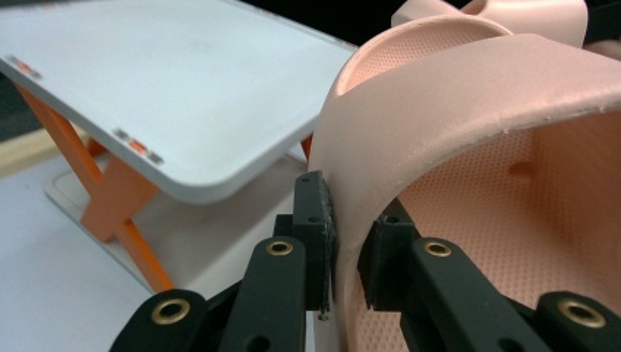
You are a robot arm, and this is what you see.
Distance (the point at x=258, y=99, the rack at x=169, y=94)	5.7 cm.
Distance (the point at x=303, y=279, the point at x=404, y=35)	14.2 cm.
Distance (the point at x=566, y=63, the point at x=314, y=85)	18.2 cm.
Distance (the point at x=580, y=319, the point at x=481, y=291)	1.6 cm.
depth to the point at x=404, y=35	15.9 cm.
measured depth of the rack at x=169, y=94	20.5 cm.
